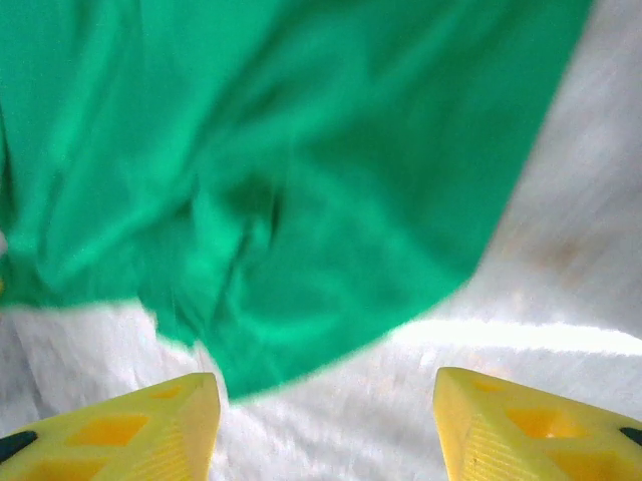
<question>the camera and point (514, 122) less than 40 millimetres apart?
A: No
B: Yes</question>
<answer>A: No</answer>
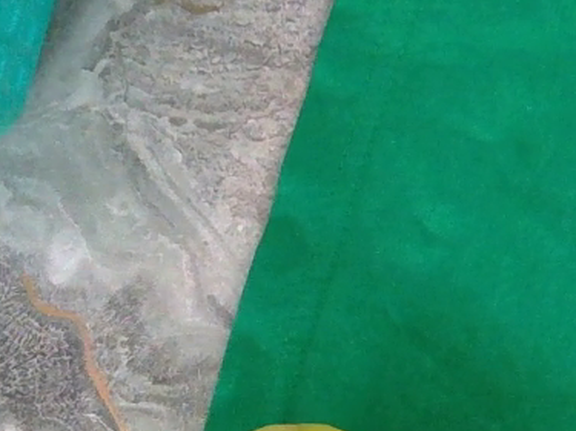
<question>the camera and point (208, 390) less than 200 millimetres apart?
A: Yes
B: No</question>
<answer>A: Yes</answer>
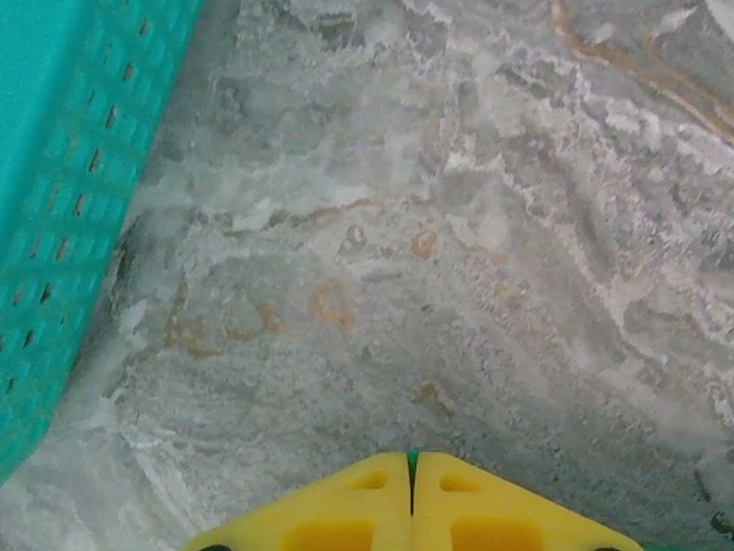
<question>the camera and point (717, 45) less than 300 millimetres apart?
A: Yes
B: No</question>
<answer>A: Yes</answer>
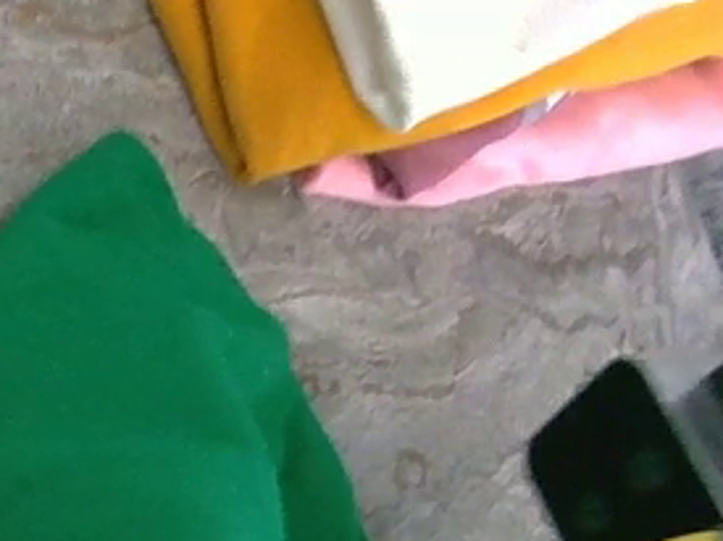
<question>the camera and point (14, 340) less than 300 millimetres apart?
A: No
B: Yes</question>
<answer>B: Yes</answer>
